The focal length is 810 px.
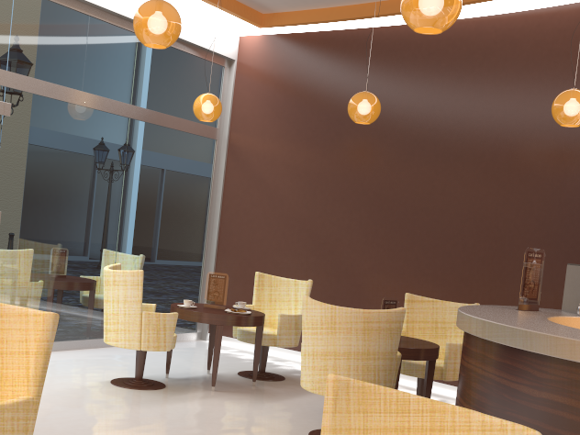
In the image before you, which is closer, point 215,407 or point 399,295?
point 215,407

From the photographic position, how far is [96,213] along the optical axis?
8472mm

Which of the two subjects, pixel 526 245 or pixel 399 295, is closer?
pixel 526 245

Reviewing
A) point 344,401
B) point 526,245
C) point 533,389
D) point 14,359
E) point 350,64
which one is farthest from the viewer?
point 350,64

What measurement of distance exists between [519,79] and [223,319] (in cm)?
367

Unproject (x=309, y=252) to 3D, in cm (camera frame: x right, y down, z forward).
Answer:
(23, 41, 939)

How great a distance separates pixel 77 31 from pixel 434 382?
5.06 m

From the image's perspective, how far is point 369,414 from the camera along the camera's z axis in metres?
2.46

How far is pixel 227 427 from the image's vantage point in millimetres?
5792

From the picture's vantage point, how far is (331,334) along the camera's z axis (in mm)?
5533

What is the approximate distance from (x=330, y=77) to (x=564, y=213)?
3193 mm

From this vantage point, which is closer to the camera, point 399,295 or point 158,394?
point 158,394

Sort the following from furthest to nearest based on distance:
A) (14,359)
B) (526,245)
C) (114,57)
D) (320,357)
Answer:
(114,57) → (526,245) → (320,357) → (14,359)

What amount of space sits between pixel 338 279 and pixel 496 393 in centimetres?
501

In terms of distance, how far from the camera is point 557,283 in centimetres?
747

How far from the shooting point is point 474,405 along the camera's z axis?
438 centimetres

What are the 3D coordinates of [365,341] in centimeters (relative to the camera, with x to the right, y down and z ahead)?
(51, 84, 549)

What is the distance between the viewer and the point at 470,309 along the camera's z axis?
490 centimetres

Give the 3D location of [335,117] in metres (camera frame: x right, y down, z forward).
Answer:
(0.51, -1.13, 9.35)

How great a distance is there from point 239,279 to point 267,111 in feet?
6.74

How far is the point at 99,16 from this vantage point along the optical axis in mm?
8304

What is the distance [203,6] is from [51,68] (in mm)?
2163

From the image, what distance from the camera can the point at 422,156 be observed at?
8648 mm
